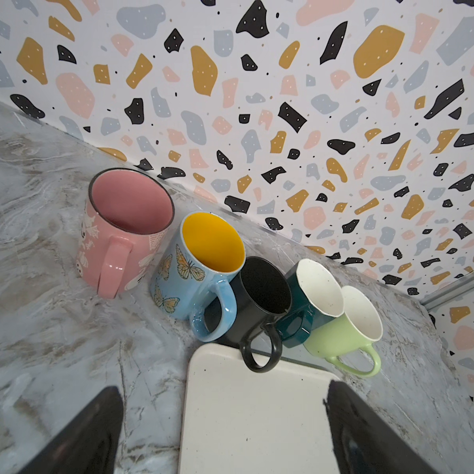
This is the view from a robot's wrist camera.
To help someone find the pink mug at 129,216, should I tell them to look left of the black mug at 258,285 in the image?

yes

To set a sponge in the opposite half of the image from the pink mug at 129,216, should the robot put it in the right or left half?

right

